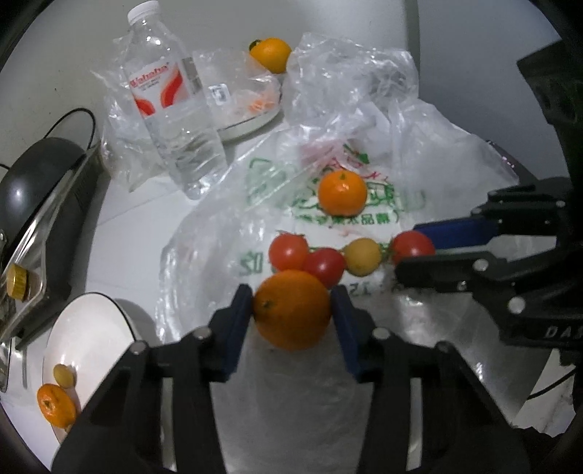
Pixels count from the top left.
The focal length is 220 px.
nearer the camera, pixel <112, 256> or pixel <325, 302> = pixel <325, 302>
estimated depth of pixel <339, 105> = 17.8 cm
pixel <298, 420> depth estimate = 9.3 cm
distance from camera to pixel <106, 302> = 12.6 cm
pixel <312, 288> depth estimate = 11.0 cm
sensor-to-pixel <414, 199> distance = 18.2 cm
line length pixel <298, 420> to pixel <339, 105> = 24.1 cm
